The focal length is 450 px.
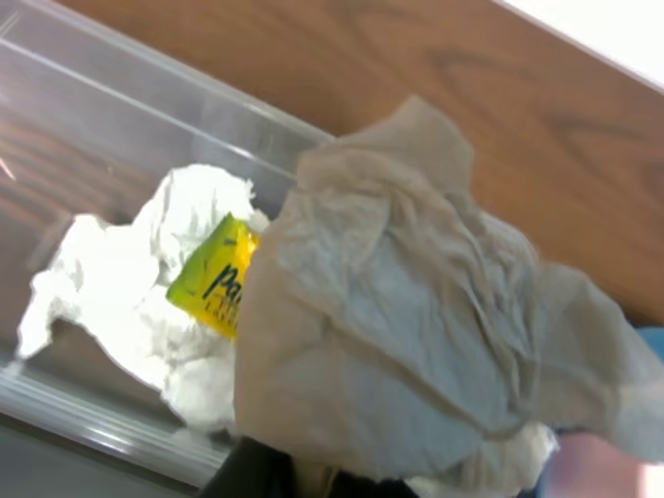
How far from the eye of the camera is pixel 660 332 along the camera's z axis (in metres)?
0.270

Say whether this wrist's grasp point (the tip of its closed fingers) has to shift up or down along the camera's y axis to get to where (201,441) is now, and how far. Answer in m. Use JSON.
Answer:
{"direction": "down", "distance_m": 0.062}

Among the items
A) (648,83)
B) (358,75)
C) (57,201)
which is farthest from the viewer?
(648,83)

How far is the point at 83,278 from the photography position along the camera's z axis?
0.644 ft

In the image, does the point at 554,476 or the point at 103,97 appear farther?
the point at 554,476

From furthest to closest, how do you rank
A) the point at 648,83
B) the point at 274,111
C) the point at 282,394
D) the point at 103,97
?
1. the point at 648,83
2. the point at 103,97
3. the point at 274,111
4. the point at 282,394

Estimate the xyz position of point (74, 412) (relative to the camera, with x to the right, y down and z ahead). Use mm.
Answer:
(-123, 78, 204)

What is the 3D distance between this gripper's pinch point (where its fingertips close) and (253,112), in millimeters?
124

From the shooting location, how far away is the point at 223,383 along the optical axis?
20.9 centimetres

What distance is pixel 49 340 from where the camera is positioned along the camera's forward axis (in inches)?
8.11

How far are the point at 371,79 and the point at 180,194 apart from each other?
0.180m

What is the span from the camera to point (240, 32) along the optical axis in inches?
12.04

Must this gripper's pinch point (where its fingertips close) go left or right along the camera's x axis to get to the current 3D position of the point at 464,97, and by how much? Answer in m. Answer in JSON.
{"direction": "right", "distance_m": 0.108}

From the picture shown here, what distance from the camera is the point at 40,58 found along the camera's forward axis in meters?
0.187

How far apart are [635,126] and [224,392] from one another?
0.405 metres

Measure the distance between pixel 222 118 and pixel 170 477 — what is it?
16.9cm

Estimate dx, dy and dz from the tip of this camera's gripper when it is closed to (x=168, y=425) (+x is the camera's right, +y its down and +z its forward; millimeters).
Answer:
(-73, 53, 120)

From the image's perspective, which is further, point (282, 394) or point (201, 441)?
point (201, 441)

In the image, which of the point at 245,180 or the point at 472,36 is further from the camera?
the point at 472,36

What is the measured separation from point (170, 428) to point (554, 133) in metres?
0.348

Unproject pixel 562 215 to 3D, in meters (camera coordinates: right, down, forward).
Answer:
(0.170, -0.025, 0.343)

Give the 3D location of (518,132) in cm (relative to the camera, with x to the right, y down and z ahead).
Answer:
(14.3, -9.0, 35.7)

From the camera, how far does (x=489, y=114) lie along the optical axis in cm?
35.3

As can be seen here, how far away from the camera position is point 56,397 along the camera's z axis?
0.203 meters

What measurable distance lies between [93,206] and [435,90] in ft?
0.828

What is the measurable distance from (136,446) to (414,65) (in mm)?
313

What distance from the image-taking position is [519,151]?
13.80 inches
